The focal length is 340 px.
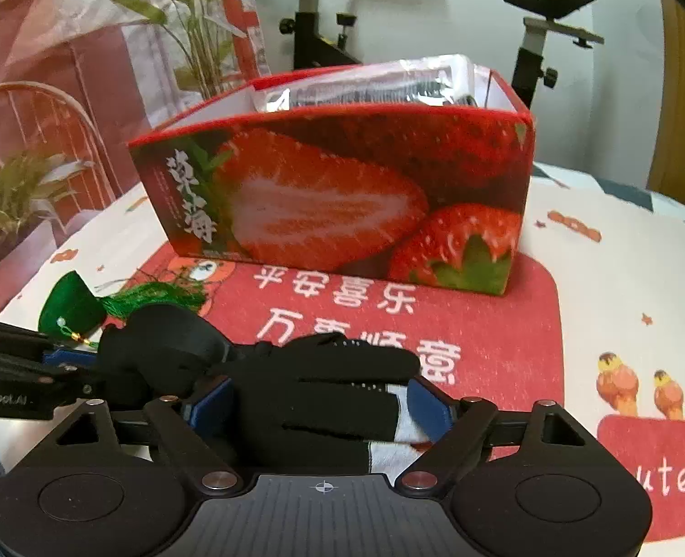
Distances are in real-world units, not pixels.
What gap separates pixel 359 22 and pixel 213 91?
0.619 meters

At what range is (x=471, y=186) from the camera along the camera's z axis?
176 mm

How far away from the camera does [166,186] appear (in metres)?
0.250

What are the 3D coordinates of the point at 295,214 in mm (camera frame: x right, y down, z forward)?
(-32, -44, 231)

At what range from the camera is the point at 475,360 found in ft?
0.617

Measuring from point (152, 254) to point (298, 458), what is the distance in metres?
0.287

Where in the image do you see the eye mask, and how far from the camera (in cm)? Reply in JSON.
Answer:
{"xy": [168, 333], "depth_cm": 17.8}

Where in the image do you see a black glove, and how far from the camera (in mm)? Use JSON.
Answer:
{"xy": [327, 392], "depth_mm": 152}

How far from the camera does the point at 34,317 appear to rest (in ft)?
0.914

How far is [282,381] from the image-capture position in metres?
0.154

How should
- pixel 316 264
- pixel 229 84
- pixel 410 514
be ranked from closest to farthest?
pixel 410 514 → pixel 316 264 → pixel 229 84

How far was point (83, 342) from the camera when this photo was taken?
0.750 feet

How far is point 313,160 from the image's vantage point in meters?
0.197

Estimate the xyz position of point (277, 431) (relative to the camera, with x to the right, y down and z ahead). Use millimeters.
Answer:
(-28, 67, 137)

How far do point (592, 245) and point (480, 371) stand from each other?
0.607 ft

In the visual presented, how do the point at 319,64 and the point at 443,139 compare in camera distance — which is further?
the point at 319,64

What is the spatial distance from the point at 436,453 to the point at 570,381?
0.150 m

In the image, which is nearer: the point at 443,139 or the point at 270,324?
the point at 443,139

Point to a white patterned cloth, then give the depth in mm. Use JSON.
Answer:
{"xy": [609, 238], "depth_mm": 253}

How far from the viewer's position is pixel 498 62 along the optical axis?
802 millimetres
